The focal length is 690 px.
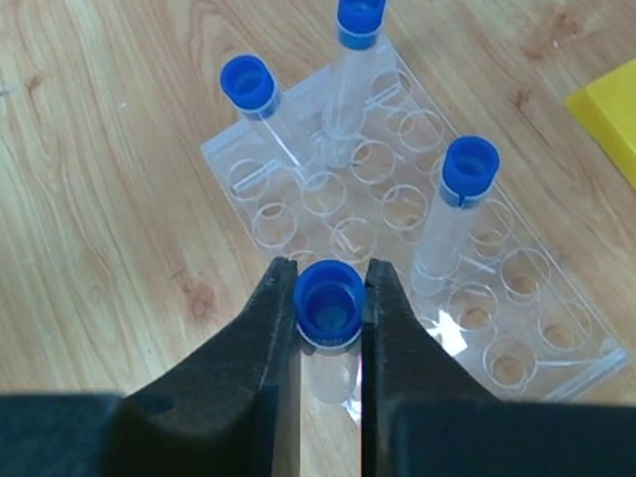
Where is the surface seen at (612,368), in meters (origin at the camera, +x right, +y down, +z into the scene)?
(0.095, 0.042, 0.219)

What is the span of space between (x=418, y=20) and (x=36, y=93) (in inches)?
6.59

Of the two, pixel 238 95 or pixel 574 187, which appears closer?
pixel 238 95

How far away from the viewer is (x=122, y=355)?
0.26m

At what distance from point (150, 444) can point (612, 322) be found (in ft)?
0.69

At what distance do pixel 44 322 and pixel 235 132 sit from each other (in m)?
0.10

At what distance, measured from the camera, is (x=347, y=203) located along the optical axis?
0.25 meters

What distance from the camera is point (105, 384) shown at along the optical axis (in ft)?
0.85

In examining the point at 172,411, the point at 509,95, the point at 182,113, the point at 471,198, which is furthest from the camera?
the point at 182,113

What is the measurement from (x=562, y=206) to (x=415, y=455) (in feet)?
0.71

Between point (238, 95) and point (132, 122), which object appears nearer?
point (238, 95)

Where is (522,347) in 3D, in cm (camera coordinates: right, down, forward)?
(6.8, 3.6, 22.7)

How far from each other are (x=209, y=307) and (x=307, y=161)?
65 mm

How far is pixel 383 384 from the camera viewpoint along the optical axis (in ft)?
0.27

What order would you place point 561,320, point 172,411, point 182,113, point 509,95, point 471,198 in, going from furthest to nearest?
1. point 182,113
2. point 509,95
3. point 561,320
4. point 471,198
5. point 172,411

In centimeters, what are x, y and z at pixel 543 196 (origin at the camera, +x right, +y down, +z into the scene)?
(8.0, -1.5, 24.0)

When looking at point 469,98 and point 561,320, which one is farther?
point 469,98

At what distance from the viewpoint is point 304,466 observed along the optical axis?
23.4 cm

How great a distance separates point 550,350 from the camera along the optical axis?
225mm

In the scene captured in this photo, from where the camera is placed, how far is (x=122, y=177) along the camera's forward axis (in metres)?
0.28

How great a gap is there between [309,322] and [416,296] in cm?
12.4

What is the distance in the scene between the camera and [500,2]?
265 millimetres

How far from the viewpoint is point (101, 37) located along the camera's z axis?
30.5 cm
